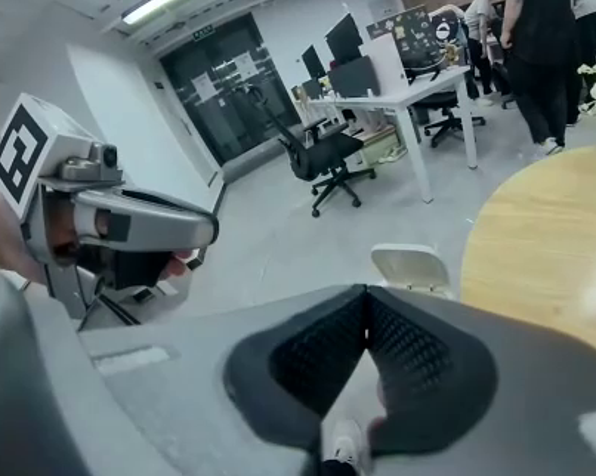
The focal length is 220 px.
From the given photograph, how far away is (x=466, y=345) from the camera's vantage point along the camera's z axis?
52mm

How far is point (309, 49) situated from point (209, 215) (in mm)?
2563

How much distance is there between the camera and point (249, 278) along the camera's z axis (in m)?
1.801

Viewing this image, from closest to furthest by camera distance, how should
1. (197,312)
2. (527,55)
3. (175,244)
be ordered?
(175,244) → (527,55) → (197,312)

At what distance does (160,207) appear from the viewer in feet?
0.542

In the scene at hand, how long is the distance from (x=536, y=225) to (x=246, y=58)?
4.667m

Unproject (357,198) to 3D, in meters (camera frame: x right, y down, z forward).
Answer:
(0.451, -0.295, 1.670)

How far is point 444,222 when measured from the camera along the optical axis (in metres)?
1.131

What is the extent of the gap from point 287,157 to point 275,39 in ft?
7.444

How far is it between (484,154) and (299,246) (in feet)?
5.431

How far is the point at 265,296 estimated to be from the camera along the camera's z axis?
157.0 cm

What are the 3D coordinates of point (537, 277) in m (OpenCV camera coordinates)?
(0.285, 0.073, 0.183)

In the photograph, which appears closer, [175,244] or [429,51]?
[175,244]

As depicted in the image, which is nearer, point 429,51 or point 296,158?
point 429,51

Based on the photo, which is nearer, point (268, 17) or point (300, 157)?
point (300, 157)

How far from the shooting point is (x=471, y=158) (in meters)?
1.201

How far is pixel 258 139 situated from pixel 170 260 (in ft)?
14.736

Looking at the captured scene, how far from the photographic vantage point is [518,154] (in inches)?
40.74

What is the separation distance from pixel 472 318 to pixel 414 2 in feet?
17.622

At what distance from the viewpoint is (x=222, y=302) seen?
1765 mm

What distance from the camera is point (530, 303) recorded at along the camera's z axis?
176 mm

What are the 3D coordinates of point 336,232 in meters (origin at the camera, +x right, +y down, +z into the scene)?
(0.275, -0.033, 1.630)

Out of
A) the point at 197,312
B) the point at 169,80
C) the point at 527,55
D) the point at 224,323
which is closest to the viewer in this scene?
the point at 224,323
